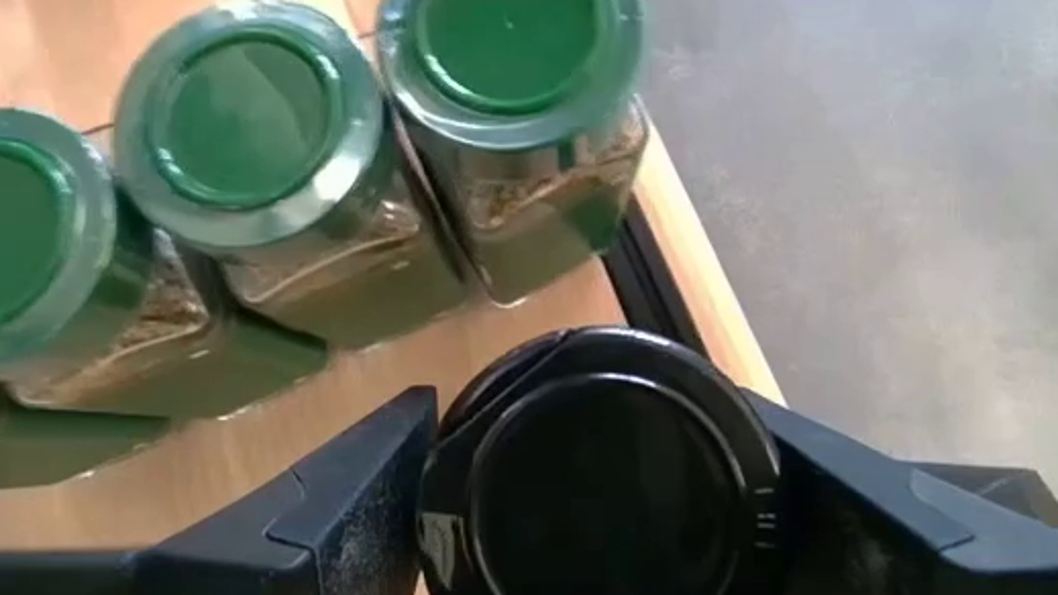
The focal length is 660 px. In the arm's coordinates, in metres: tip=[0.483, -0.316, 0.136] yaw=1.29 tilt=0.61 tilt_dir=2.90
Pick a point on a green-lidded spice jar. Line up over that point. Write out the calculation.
Green-lidded spice jar: pixel (512, 3)
Going straight down, the gripper lands at: (583, 417)
Offset right in the picture ≈ -0.011 m
Offset up in the picture ≈ 0.064 m
Picture right, in the arm's axes = (cos(yaw), sin(yaw)) = (cos(1.29), sin(1.29)) = (0.277, 0.961)
Picture up, in the arm's axes = (-sin(yaw), cos(yaw)) = (-0.961, 0.277)
Move = offset right × picture right + offset up × picture up = -0.011 × (0.277, 0.961) + 0.064 × (-0.961, 0.277) = (-0.065, 0.007) m
Target = tip + move = (0.483, -0.316) + (-0.065, 0.007) = (0.418, -0.309) m
Distance to move = √((-0.065)² + 0.007²) = 0.065 m
Lined up to begin with (within 0.02 m)? 0.065 ≥ 0.02, so no
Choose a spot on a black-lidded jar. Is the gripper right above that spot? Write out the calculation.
Black-lidded jar: pixel (602, 551)
Going straight down, the gripper lands at: (583, 417)
Offset right in the picture ≈ 0.000 m
Offset up in the picture ≈ -0.019 m
Picture right, in the arm's axes = (cos(yaw), sin(yaw)) = (cos(1.29), sin(1.29)) = (0.277, 0.961)
Picture up, in the arm's axes = (-sin(yaw), cos(yaw)) = (-0.961, 0.277)
Move = offset right × picture right + offset up × picture up = 0.000 × (0.277, 0.961) + (-0.019) × (-0.961, 0.277) = (0.018, -0.005) m
Target = tip + move = (0.483, -0.316) + (0.018, -0.005) = (0.501, -0.321) m
Distance to move = √(0.018² + (-0.005)²) = 0.019 m
Lined up (within 0.02 m)? 0.019 < 0.02, so yes
